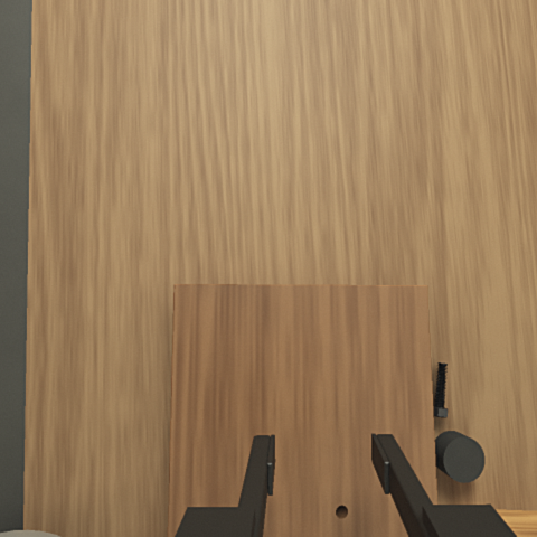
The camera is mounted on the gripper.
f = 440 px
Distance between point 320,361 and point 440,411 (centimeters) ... 6.5
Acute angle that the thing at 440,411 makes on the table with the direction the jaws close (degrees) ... 82
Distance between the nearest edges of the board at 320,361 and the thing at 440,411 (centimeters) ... 0.4
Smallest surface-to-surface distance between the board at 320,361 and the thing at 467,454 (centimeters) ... 0.6
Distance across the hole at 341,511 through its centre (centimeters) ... 0.5
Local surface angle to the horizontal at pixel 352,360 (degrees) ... 0
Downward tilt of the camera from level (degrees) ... 81
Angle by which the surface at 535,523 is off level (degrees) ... 90
